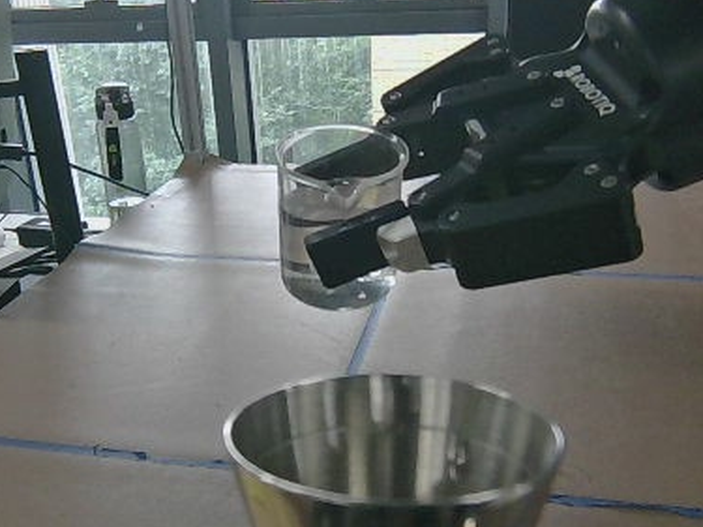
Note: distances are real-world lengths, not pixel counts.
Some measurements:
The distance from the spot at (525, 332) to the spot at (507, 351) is 41 mm.
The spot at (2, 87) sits 1095 mm from the camera.
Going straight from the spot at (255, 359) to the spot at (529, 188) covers 547 mm.
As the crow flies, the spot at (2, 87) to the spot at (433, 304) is 622 mm.
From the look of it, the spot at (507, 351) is 804 mm from the camera.
